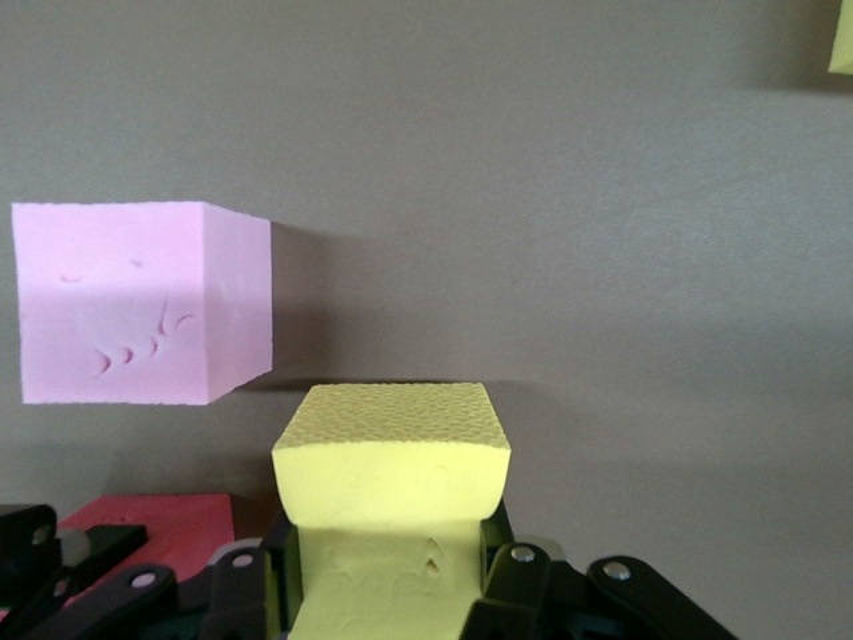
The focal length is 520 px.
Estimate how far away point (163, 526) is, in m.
0.20
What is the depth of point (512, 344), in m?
0.21
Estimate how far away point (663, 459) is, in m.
0.21
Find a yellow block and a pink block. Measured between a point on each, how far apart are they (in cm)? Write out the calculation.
Yellow block: at (392, 480), depth ≈ 13.0 cm
Pink block: at (140, 304), depth ≈ 15.7 cm
Difference in the image plane ≈ 9.1 cm
Depth difference = 15.7 - 13.0 = 2.7 cm
Total distance = sqrt(difference in the image plane^2 + depth difference^2) = sqrt(9.1^2 + 2.7^2) = 9.5 cm
